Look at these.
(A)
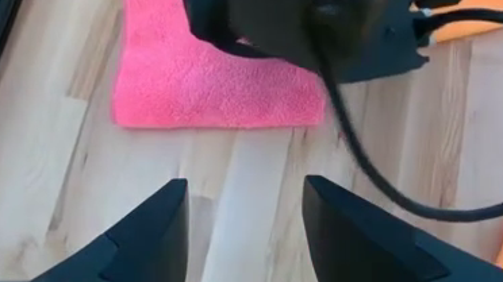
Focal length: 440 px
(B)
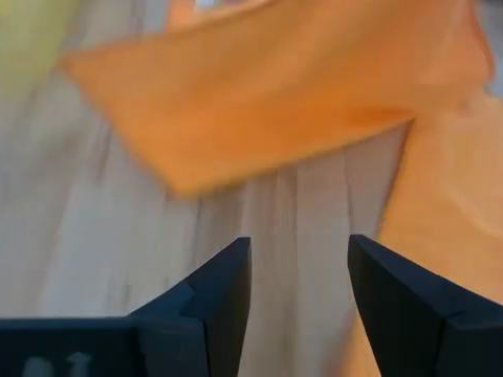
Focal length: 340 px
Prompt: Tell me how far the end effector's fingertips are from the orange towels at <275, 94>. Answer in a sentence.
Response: The Euclidean distance from the gripper fingertips to the orange towels at <275, 94> is 22.8 cm.

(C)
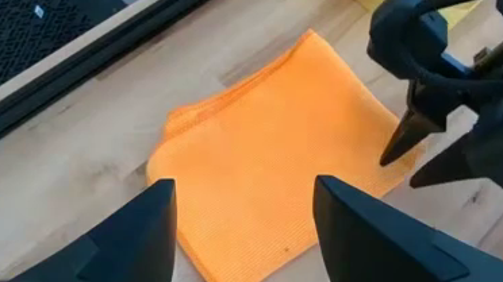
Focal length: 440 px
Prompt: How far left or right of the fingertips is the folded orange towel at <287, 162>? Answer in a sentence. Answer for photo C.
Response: The side offset from the fingertips to the folded orange towel at <287, 162> works out to 6.1 cm to the right.

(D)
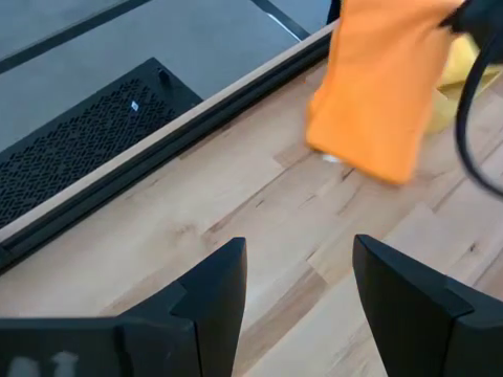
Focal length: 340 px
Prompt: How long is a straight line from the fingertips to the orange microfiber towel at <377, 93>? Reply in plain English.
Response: Straight-line range from the fingertips to the orange microfiber towel at <377, 93>: 32.7 cm.

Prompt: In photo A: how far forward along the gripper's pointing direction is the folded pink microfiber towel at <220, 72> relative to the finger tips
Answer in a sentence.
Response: Ignoring sideways offset, the folded pink microfiber towel at <220, 72> is ahead of the fingertips along the gripper's axis by 27.1 cm.

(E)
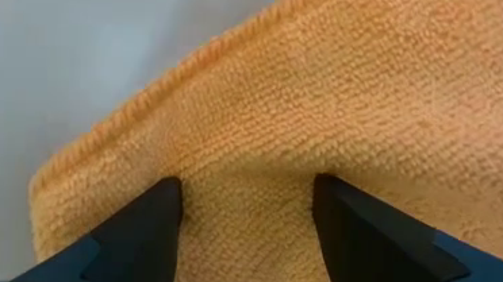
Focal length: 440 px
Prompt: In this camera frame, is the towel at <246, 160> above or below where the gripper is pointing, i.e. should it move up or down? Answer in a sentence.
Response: In this camera frame, the fingers aim at the towel at <246, 160> once they move up.

